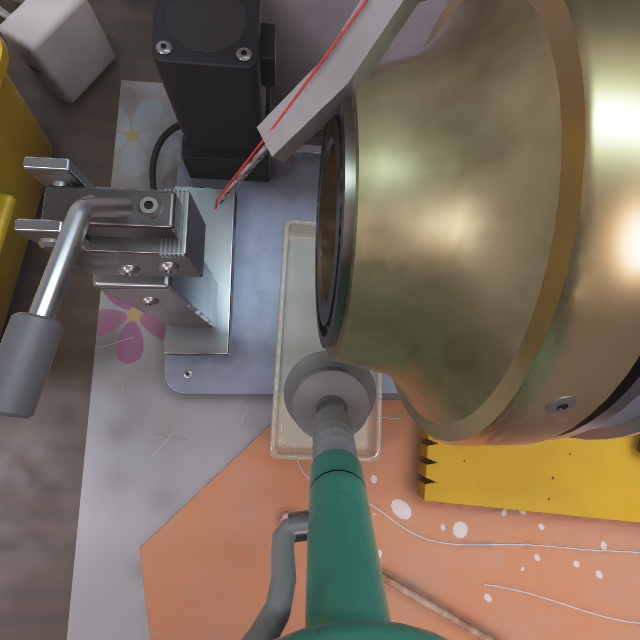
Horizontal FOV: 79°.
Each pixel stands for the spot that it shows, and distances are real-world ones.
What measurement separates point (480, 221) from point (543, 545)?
23.5cm

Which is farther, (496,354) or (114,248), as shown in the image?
(114,248)

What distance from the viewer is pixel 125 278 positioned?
0.120 meters

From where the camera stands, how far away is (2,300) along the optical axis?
20.3 centimetres

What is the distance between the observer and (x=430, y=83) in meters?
0.072

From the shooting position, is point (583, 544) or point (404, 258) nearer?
point (404, 258)

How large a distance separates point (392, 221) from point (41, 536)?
0.240 m

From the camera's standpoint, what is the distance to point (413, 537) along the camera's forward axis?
21.4 centimetres

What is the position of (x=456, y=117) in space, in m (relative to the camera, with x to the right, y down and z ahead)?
(0.024, -0.035, 0.067)

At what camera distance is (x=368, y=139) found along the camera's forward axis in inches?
2.73

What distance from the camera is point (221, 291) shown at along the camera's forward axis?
209mm

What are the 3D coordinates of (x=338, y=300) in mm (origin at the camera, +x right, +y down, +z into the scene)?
(4, -4, 79)

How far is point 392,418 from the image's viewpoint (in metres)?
0.223

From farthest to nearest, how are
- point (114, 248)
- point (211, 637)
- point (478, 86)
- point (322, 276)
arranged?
point (211, 637)
point (322, 276)
point (114, 248)
point (478, 86)

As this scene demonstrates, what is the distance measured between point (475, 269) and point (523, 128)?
0.023 meters

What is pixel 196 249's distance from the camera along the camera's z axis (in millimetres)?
112

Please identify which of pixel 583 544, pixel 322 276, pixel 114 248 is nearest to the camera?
pixel 114 248

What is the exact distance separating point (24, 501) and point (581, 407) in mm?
252

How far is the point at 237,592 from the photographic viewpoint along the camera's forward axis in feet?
0.660

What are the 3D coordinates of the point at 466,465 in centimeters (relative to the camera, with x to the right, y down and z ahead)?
(8.0, 7.9, 20.9)

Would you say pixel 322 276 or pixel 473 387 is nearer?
pixel 473 387

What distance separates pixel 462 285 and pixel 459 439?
38 millimetres

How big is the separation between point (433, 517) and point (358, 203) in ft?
0.678
